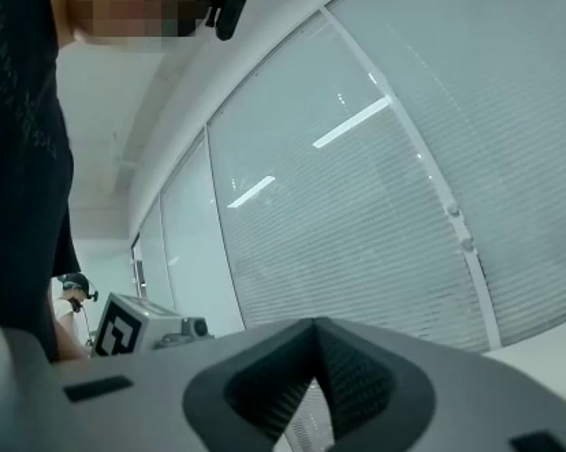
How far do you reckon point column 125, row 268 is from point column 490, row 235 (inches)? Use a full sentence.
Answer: Point column 490, row 235 lies at a distance from point column 125, row 268 of about 129.4 in.
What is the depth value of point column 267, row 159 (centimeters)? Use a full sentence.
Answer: From the lens, point column 267, row 159 is about 95.2 cm away.
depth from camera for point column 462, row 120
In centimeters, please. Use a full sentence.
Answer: Point column 462, row 120 is at a depth of 46.4 cm.
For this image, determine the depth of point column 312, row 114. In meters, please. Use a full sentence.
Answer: The range from the camera to point column 312, row 114 is 0.810 m.
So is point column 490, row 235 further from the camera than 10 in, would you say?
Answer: Yes.
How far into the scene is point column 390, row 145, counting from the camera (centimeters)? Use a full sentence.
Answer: In camera coordinates, point column 390, row 145 has a depth of 61.7 cm.
